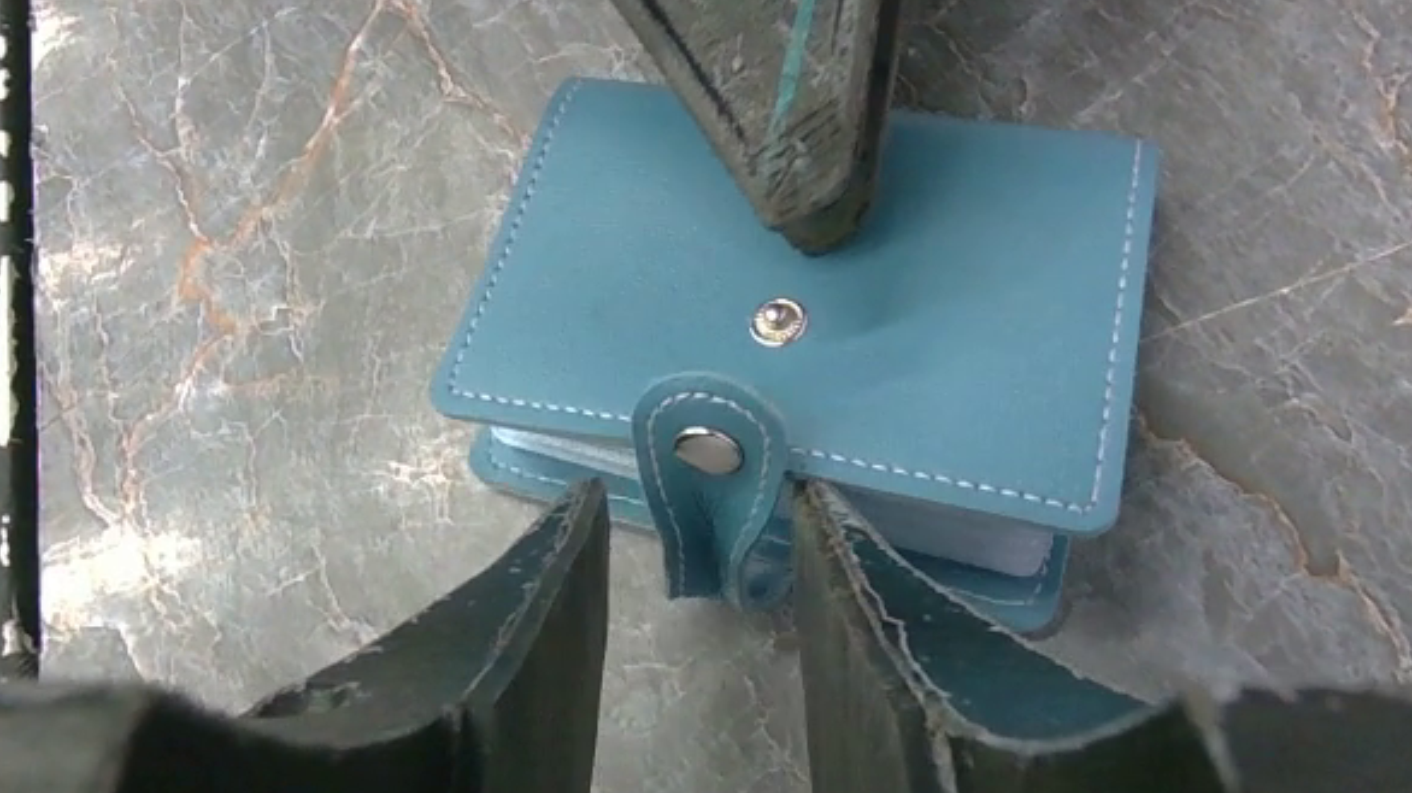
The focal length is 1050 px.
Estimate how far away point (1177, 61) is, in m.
0.186
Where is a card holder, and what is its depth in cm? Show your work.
Position in the image: (960, 362)
Opposite edges: (461, 319), (1132, 392)
Size in the image = √((1132 - 461)² + (392 - 319)²) = 675 px
True size ≈ 10.0 cm
Distance = focal length × true size / size in the image = 1050 × 10.0 / 675 = 15.6 cm
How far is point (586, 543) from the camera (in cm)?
11.7
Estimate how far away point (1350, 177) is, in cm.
17.3
